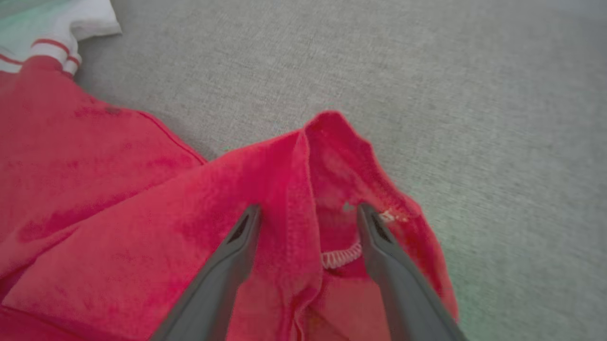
The spot at pixel (68, 44) has a depth from the camera of 13.9 cm.
Judging by eye, the spot at pixel (349, 186) is 11.6 cm from the camera.
The spot at pixel (152, 35) is at a depth of 16.1 cm.
